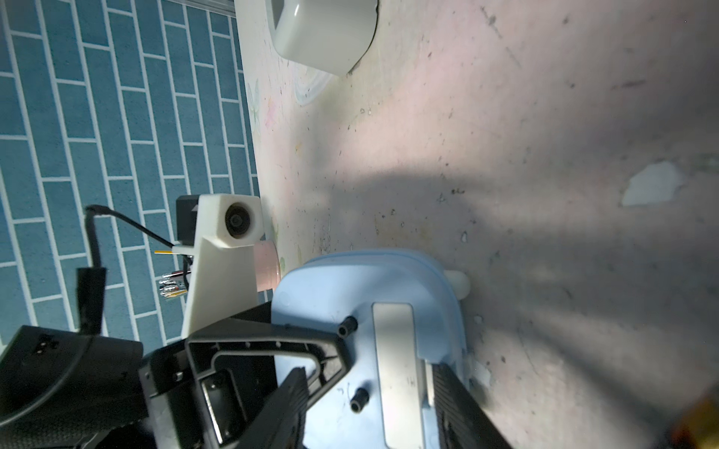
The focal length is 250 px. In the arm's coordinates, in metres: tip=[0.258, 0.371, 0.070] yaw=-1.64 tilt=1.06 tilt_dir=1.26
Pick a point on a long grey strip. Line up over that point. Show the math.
Long grey strip: at (396, 369)
Where the gripper would land: (377, 371)
Gap right in the image: about 0.005 m
Gap up in the image: about 0.003 m
Image right, in the arm's axes = (cos(yaw), sin(yaw)) = (cos(-1.64), sin(-1.64)) = (-0.069, -0.998)
Image up, in the arm's axes = (-sin(yaw), cos(yaw)) = (0.998, -0.069)
Move = gap right * image right + gap up * image up = 0.005 * (-0.069, -0.998) + 0.003 * (0.998, -0.069) = (0.003, -0.005) m
New position = tip + move = (0.258, 0.371) + (0.003, -0.005) = (0.261, 0.366) m
Length of the move = sqrt(0.003^2 + (-0.005)^2) = 0.006 m
Already lined up (within 0.02 m)? 0.006 < 0.02, so yes
